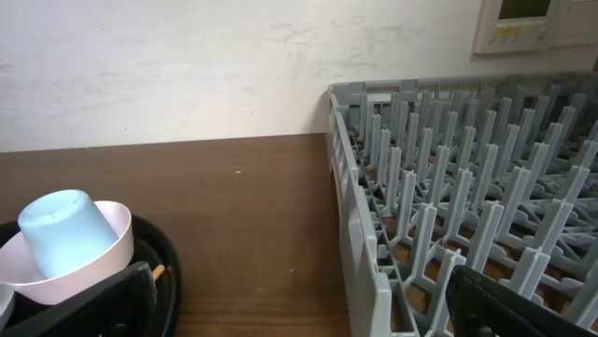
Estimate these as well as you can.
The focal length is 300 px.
Q1. If the camera image were accidentally flipped horizontally once, which side of the gripper would the light-blue cup be on, right or left? Return JSON.
A1. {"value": "right"}

Q2. If someone blew on the light-blue cup from the side facing away from the middle of the photo, which way would it drift in the image, left or right? Return JSON.
A2. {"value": "right"}

Q3. Facing the lens head-on, would the white bowl at pixel (49, 291) be off to your right or left? Return JSON.
A3. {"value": "right"}

